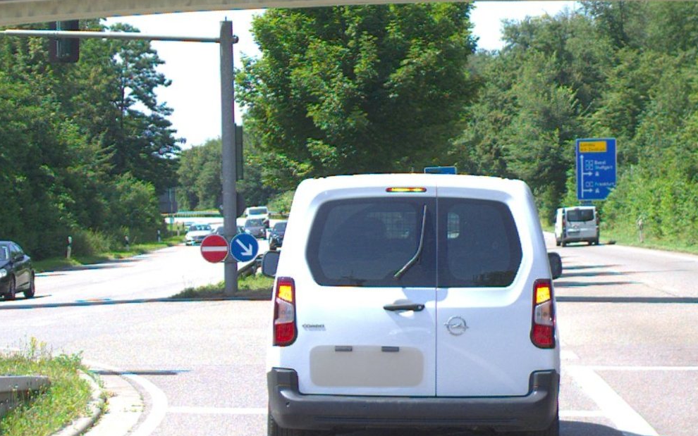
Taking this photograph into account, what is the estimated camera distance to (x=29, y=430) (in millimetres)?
15987

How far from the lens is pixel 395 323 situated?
14.3 m

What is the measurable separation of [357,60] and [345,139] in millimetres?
2111

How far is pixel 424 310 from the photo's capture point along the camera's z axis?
46.5 feet

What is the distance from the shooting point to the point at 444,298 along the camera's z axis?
1427 cm

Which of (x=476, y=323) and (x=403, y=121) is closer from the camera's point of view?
(x=476, y=323)

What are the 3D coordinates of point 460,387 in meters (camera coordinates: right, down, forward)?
(0.66, 1.00, 14.28)

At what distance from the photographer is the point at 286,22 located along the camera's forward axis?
5714 cm

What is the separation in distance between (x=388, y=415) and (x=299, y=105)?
42.7 meters

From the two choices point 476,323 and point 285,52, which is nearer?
point 476,323

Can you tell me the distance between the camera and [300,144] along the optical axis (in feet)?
190

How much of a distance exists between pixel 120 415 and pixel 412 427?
15.9 feet

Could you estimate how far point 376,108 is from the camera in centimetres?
5635

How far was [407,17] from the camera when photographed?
56134 millimetres

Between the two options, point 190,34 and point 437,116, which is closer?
point 190,34

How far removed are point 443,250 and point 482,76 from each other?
43730 mm

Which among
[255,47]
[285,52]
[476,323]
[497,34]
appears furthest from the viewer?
[497,34]

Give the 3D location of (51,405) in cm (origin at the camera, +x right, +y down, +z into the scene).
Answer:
(-219, 137, 1770)

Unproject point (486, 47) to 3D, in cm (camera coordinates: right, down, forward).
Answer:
(383, -474, 6776)

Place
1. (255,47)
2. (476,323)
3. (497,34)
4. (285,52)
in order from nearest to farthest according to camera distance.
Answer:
1. (476,323)
2. (255,47)
3. (285,52)
4. (497,34)

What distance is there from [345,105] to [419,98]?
1.74 meters

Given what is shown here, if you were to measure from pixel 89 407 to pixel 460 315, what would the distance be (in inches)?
184

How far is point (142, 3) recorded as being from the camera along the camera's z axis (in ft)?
157
